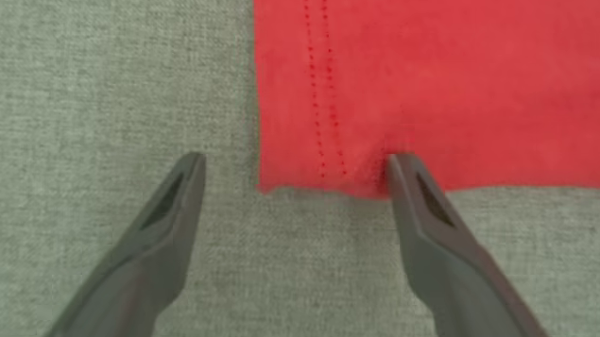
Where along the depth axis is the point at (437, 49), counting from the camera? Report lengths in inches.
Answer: 4.3 in
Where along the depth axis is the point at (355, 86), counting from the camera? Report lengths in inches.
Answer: 4.2 in
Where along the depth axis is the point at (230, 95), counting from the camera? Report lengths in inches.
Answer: 4.3 in
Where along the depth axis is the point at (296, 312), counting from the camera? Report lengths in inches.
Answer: 4.3 in
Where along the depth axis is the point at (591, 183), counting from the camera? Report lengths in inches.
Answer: 4.6 in
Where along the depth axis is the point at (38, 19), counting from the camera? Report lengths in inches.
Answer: 4.2 in
